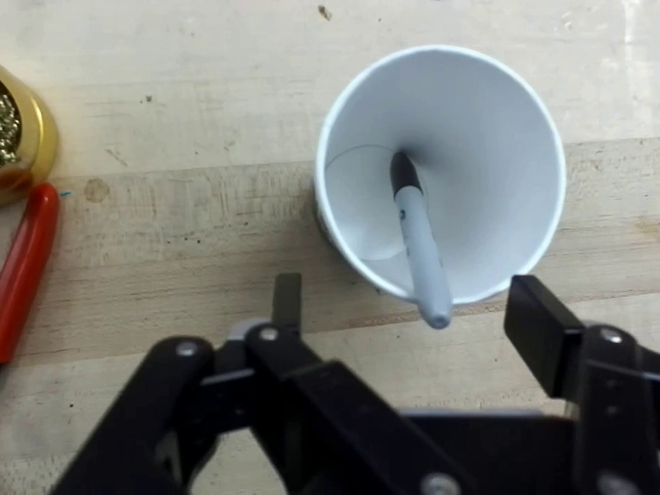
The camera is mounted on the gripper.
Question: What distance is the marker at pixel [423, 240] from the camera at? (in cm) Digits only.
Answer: 18.2

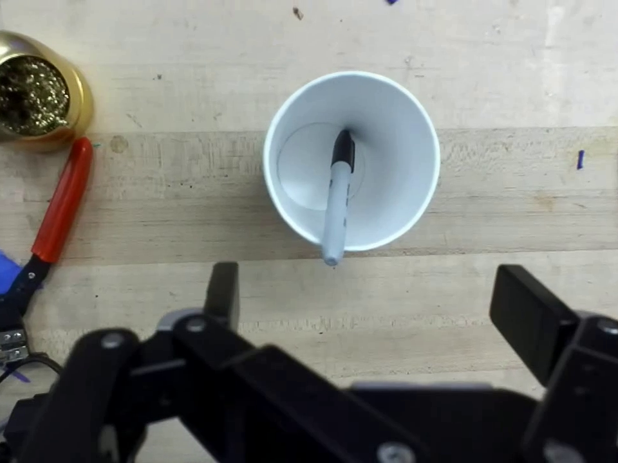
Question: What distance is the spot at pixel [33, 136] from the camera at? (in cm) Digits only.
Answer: 26.9

